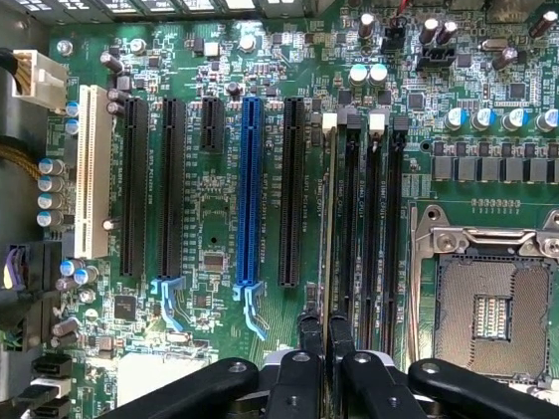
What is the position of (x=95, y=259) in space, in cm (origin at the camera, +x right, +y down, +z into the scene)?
(-9.7, 2.6, 20.9)

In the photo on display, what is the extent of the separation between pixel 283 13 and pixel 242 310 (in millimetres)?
148

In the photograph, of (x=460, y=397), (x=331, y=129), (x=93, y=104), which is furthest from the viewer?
(x=93, y=104)

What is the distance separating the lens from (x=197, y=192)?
0.202 m

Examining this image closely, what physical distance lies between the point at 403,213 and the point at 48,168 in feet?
0.597

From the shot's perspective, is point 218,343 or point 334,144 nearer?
point 334,144

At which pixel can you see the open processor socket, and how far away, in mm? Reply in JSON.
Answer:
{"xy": [490, 313], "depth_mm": 177}

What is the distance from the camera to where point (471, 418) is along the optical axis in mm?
87

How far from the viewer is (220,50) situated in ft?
0.659

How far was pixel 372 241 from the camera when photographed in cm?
18.5

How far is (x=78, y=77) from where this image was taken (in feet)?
0.696

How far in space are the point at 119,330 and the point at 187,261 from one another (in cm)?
5.3

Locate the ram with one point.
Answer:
[328, 223]

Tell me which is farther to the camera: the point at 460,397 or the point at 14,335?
the point at 14,335

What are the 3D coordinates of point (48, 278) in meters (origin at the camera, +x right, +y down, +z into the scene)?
(-0.119, 0.035, 0.203)

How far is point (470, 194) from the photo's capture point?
18.1 cm

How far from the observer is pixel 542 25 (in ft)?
0.556

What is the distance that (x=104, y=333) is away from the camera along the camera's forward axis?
20.9cm

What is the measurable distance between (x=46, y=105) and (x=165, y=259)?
10.1cm
